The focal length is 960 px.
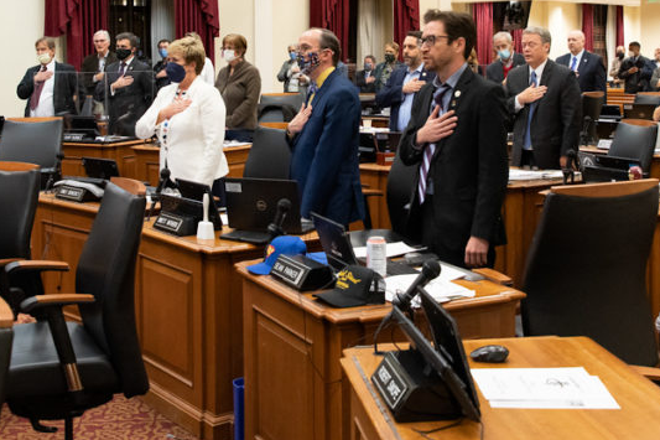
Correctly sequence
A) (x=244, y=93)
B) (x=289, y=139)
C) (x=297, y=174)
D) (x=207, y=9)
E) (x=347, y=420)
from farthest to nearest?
(x=207, y=9) → (x=244, y=93) → (x=289, y=139) → (x=297, y=174) → (x=347, y=420)

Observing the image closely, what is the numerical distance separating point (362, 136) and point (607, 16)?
13694 mm

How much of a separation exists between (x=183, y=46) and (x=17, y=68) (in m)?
5.55

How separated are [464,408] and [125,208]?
1728 mm

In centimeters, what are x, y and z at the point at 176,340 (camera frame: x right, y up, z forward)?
(-65, -50, 409)

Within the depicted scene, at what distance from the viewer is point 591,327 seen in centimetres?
330

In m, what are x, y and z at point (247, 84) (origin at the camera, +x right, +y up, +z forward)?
(-0.67, 1.09, 7.70)

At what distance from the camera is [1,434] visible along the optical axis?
407 cm

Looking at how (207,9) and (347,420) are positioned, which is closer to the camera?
(347,420)

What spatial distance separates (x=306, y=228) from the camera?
4046mm

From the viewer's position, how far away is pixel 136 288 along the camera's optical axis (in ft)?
14.4

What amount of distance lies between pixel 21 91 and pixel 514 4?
787 cm

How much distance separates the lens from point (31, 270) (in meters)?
3.60

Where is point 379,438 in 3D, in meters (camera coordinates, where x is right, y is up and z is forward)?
(0.09, -0.40, 1.82)

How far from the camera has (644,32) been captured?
1898 centimetres

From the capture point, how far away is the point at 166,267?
407 centimetres

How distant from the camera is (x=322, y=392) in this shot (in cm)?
285

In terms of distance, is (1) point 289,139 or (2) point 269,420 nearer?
(2) point 269,420

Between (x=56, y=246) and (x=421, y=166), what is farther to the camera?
(x=56, y=246)

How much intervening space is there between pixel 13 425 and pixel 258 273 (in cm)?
162

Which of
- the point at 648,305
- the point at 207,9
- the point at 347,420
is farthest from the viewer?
the point at 207,9

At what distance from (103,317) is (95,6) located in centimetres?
843

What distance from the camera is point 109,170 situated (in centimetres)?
524
